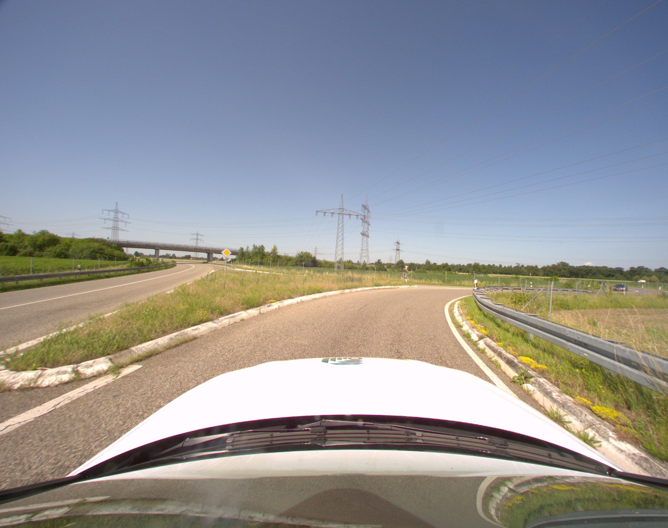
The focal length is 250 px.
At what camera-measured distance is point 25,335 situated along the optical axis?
523 centimetres

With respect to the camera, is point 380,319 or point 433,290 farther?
point 433,290

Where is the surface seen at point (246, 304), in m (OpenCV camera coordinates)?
(-2.75, 1.23, 7.46)

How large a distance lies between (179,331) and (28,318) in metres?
5.86

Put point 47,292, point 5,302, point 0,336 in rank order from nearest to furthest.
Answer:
point 0,336, point 5,302, point 47,292

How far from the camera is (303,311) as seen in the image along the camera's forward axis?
793 centimetres

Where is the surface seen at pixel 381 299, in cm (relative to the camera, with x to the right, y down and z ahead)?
(206, 176, 1214)

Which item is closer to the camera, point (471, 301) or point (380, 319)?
point (380, 319)

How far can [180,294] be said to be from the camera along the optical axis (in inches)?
359

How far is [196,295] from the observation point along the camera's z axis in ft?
28.9

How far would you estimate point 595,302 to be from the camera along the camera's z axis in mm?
22155

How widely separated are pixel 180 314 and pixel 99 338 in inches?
64.7

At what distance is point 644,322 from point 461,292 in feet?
34.0

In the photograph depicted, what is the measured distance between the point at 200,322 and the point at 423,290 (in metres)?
16.9

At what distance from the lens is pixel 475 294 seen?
1036 cm

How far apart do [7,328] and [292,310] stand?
664cm

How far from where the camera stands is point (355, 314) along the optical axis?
24.9 feet

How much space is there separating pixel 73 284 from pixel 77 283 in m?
0.92

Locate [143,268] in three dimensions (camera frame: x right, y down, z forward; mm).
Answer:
(-28708, 855, 36720)

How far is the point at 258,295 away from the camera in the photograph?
8839 mm

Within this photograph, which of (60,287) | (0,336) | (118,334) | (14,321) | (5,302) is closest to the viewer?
(118,334)

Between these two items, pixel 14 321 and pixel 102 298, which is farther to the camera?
pixel 102 298

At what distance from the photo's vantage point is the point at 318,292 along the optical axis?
39.8 ft
